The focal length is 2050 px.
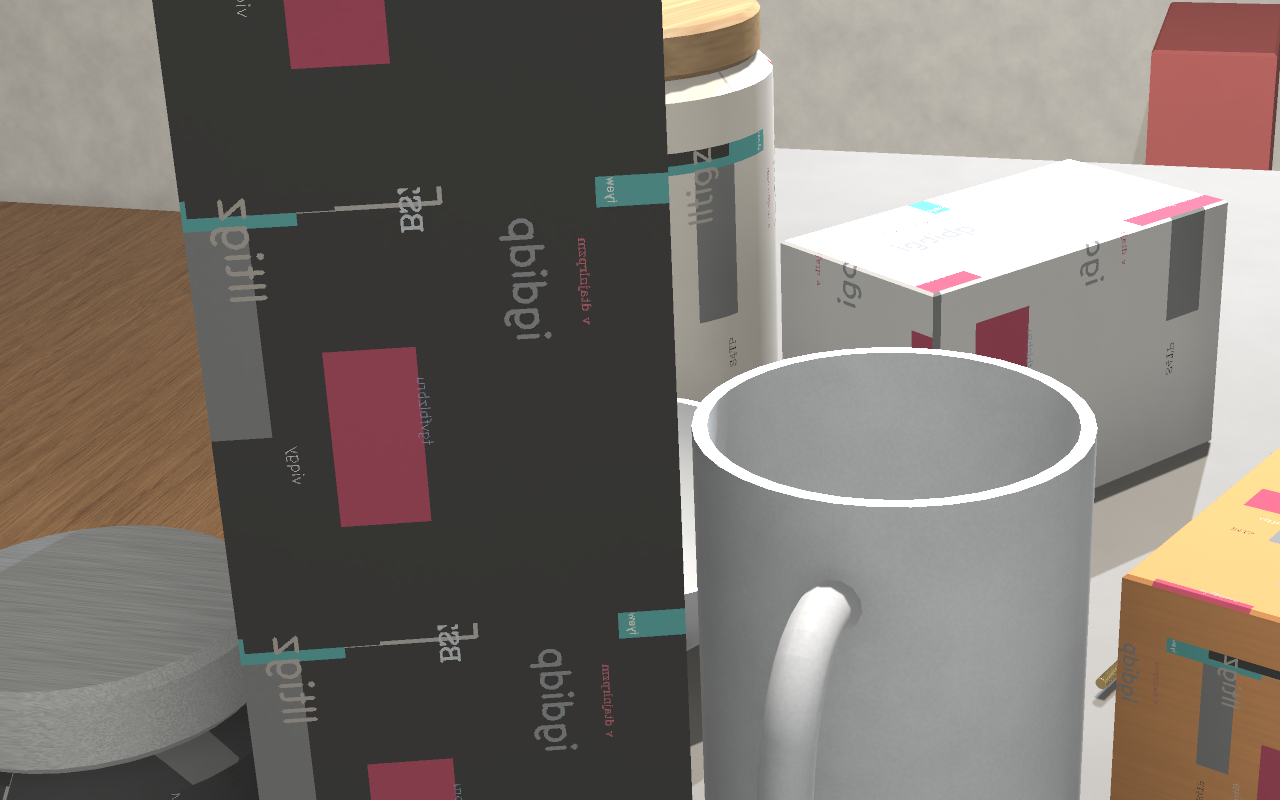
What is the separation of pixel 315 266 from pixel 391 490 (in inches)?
1.16

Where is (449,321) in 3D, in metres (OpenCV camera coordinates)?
(-0.022, -0.009, 0.240)

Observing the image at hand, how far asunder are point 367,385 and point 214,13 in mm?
47

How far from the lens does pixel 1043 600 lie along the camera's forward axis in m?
0.38

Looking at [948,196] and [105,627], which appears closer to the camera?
[105,627]

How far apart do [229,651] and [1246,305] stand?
51.7cm

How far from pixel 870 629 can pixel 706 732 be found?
5.9 centimetres

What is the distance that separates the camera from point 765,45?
3226 millimetres

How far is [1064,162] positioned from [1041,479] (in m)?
0.30

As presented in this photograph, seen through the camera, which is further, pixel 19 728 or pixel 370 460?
pixel 19 728

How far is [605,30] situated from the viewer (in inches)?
8.98

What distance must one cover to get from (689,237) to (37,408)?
94.11 inches

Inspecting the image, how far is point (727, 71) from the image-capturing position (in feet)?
1.95

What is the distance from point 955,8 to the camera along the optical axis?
311.5cm

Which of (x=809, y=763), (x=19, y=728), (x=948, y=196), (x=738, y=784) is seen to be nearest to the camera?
(x=19, y=728)

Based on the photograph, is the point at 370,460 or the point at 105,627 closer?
the point at 370,460

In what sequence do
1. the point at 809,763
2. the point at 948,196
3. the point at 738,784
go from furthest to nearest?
the point at 948,196 → the point at 738,784 → the point at 809,763

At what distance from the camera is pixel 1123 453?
62.0cm

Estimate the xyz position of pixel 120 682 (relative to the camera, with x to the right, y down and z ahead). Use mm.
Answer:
(-82, 44, 323)

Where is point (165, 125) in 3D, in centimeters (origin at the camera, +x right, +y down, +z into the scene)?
(-83.4, -48.2, 360.8)

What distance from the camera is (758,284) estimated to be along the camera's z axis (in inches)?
24.46

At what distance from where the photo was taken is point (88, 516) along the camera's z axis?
250.3 cm

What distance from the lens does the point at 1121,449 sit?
2.030ft
